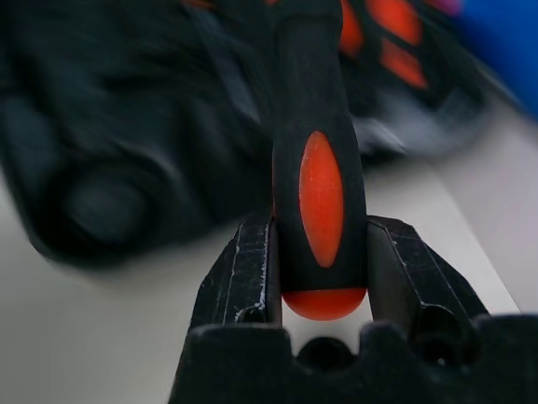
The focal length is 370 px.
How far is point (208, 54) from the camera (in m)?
0.20
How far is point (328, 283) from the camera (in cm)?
9.4
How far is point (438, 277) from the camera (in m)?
0.07
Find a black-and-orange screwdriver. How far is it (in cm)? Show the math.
Location: (317, 142)
Opposite edges: (273, 157), (358, 154)
Apparent size = √((358 - 273)² + (157 - 154)²) = 85 px
Real size ≈ 2.4 cm
Distance = focal length × real size / apparent size = 370 × 2.4 / 85 = 10.4 cm
